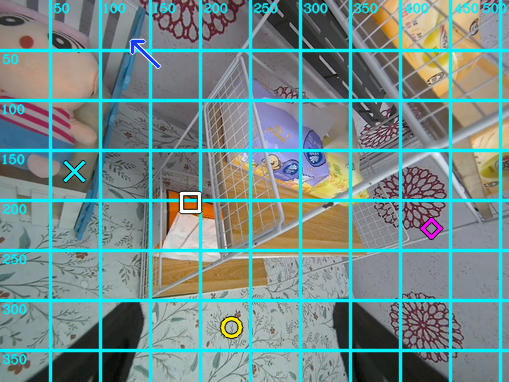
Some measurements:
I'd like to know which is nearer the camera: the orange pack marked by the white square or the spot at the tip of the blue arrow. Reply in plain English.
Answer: Of the orange pack marked by the white square and the spot at the tip of the blue arrow, the lower depth value goes to the spot at the tip of the blue arrow.
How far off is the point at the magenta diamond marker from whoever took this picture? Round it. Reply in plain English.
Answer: Measured from the camera, the point at the magenta diamond marker is 0.72 metres away.
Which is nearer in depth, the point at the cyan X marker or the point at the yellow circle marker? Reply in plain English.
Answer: Of the point at the yellow circle marker and the point at the cyan X marker, the one nearer the lens is the point at the cyan X marker.
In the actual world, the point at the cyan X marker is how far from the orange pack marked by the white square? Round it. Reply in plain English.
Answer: Measured in 3D, the distance from the point at the cyan X marker to the orange pack marked by the white square is 0.18 metres.
